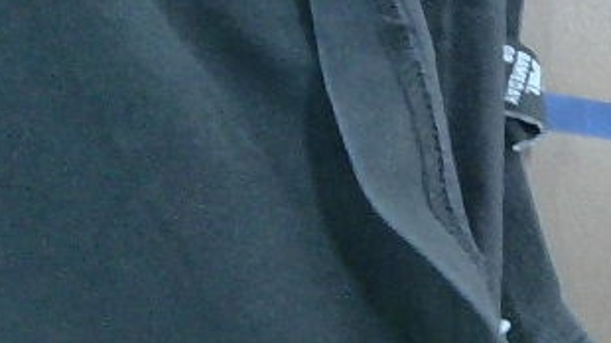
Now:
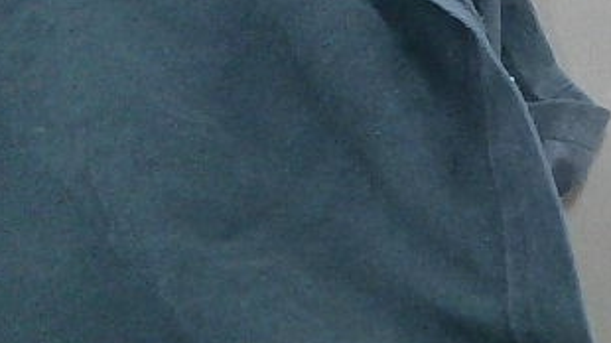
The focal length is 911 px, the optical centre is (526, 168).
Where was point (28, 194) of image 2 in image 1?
out of view
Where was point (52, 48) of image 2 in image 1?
out of view
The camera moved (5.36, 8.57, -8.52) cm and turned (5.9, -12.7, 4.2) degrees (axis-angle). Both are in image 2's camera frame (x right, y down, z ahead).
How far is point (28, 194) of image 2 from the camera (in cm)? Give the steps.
Match in image 1: out of view, so can't triangulate
Depth by eye ≈ 29.5 cm
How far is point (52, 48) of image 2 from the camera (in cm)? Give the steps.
Match in image 1: out of view, so can't triangulate
Depth by eye ≈ 30.7 cm
